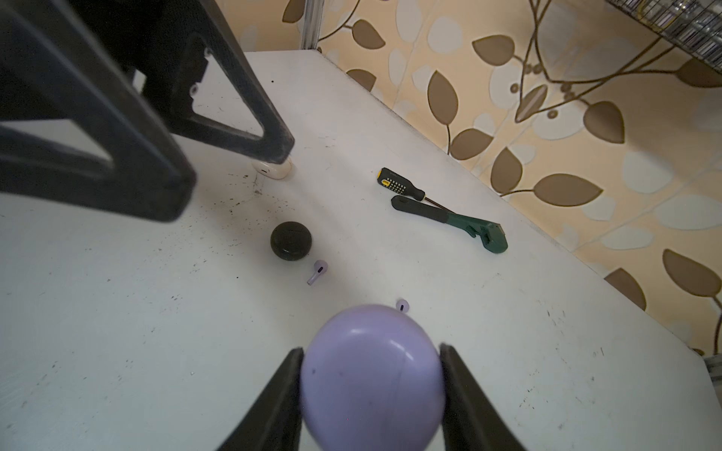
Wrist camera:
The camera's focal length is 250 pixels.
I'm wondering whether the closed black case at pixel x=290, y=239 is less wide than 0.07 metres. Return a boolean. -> true
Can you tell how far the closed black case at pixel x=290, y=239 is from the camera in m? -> 0.307 metres
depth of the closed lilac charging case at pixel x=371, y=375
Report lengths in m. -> 0.079 metres
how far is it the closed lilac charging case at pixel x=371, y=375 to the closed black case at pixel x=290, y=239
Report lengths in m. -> 0.249 metres
